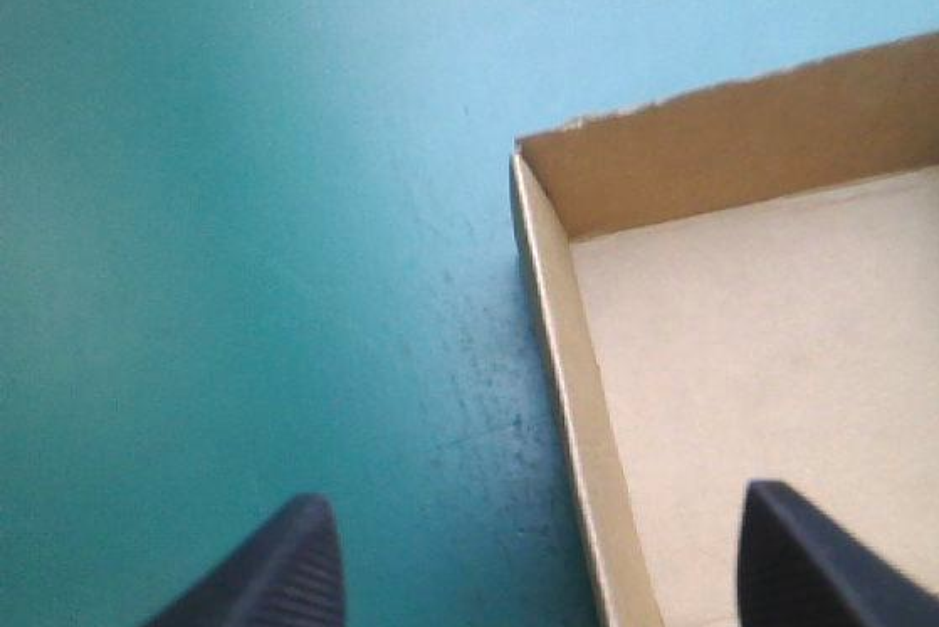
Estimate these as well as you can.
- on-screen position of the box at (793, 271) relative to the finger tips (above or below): above
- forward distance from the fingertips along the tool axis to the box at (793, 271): 0.245 meters
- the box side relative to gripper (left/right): right
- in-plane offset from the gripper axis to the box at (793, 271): 0.114 meters right, 0.032 meters down
